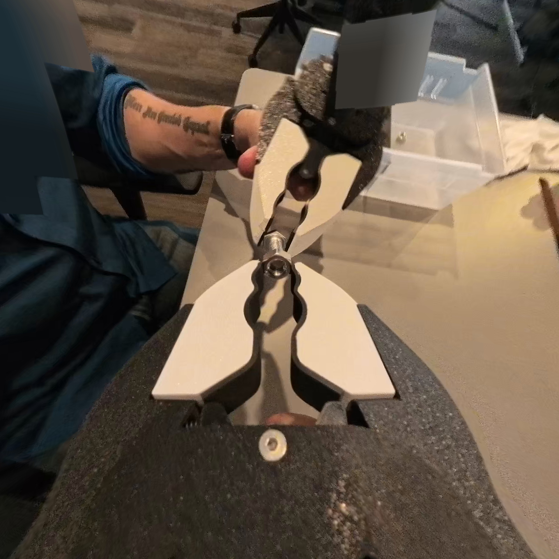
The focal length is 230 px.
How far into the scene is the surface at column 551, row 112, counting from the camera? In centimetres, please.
174.7 cm.
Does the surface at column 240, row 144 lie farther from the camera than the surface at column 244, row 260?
Nope.
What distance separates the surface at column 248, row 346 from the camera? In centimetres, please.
7.7 cm.
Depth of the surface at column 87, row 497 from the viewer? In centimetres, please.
4.5 cm.
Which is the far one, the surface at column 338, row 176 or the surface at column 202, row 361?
The surface at column 338, row 176.
